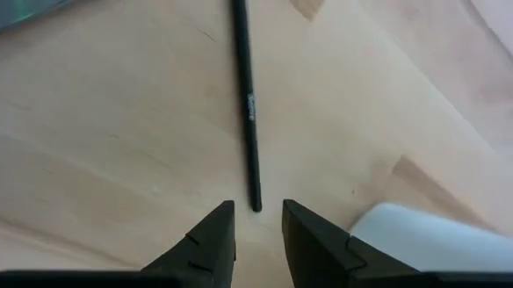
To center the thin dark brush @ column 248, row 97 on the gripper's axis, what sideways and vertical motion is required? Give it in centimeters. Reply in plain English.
0.4 centimetres left and 3.8 centimetres up, roughly.
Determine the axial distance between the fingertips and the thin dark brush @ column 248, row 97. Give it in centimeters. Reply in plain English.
3.7 centimetres forward.
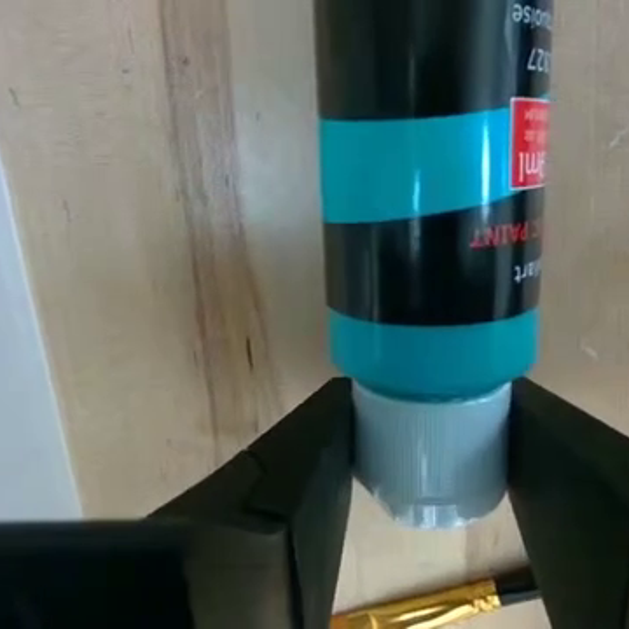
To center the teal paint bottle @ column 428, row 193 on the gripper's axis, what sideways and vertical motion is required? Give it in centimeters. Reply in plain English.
0.4 centimetres left and 4.4 centimetres up, roughly.
